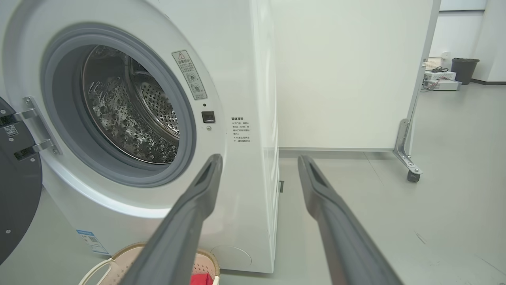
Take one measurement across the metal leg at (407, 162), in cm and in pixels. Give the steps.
Real size ~ 26.4 cm
Endpoints: (399, 128), (412, 181)
Size in the image = sqrt((412 - 399)**2 + (181 - 128)**2) = 55 px
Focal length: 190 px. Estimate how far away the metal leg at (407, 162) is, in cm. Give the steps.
Depth = focal length * real size / size in the image = 190 * 26.4 / 55 = 91.2 cm
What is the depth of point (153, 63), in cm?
30.6
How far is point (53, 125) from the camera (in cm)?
40.0
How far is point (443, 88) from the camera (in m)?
2.463
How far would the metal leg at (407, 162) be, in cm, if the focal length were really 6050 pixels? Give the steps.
Depth = focal length * real size / size in the image = 6050 * 26.4 / 55 = 2904.0 cm
